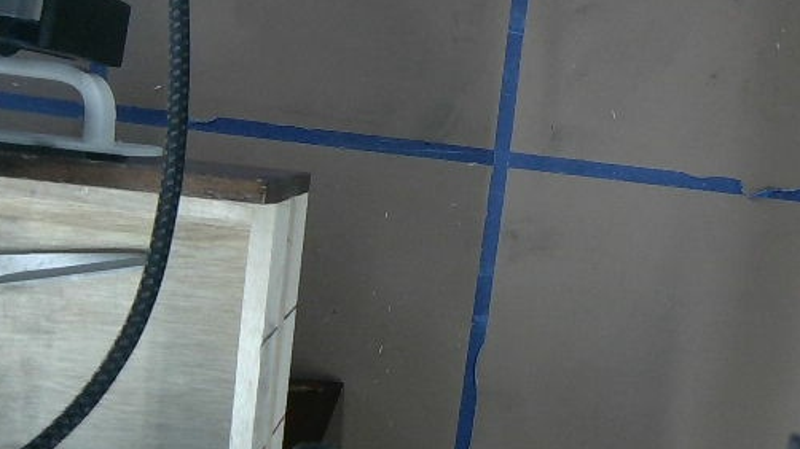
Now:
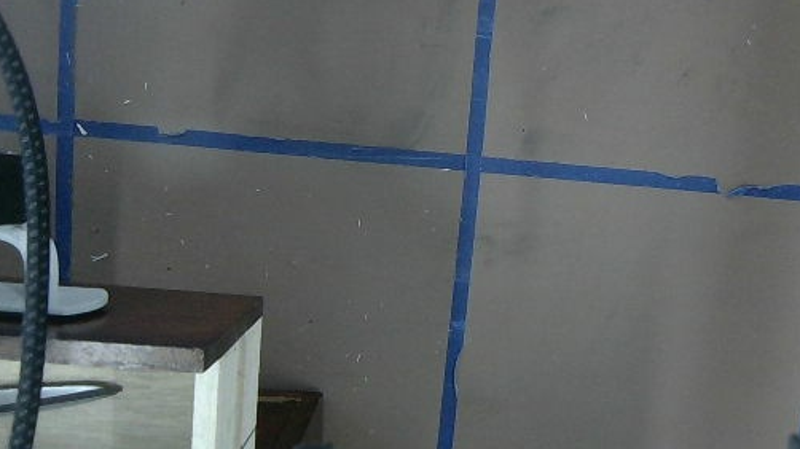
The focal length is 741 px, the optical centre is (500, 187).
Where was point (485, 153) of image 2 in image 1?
[513, 148]
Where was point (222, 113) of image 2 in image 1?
[252, 102]
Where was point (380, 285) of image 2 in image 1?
[404, 278]
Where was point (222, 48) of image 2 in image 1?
[255, 37]
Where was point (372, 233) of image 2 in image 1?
[398, 225]
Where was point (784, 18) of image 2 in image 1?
out of view
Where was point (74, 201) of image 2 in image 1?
hidden
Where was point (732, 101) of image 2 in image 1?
[759, 103]
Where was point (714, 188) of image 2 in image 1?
[739, 190]
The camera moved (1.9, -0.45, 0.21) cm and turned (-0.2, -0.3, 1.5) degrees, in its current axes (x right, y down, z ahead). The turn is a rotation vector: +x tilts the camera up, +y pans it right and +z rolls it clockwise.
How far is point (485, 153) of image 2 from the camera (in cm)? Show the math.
Match in image 1: (513, 148)
Lens distortion: small
Corrected for the turn = (513, 148) rotated by (0.2, 0.3, -1.5) degrees = (516, 145)
Shift in x = 516 − 485 = 31 px
Pixels from centre = 516 − 500 = 16 px
Depth = (focal length × move right − pixels from centre × move ahead) ÷ shift = (741 × 1.9 − 16 × 0.21) ÷ 31 = (1407.9 − 3.36) ÷ 31 = 1404.54 ÷ 31 = 45.3 cm
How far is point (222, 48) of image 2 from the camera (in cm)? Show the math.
Match in image 1: (255, 37)
Lens distortion: small
Corrected for the turn = (255, 37) rotated by (0.2, 0.3, -1.5) degrees = (255, 41)
Shift in x = 255 − 222 = 33 px
Pixels from centre = 255 − 500 = -245 px
Depth = (focal length × move right − pixels from centre × move ahead) ÷ shift = (741 × 1.9 − (-245) × 0.21) ÷ 33 = (1407.9 − (-51.45)) ÷ 33 = 1459.35 ÷ 33 = 44.2 cm
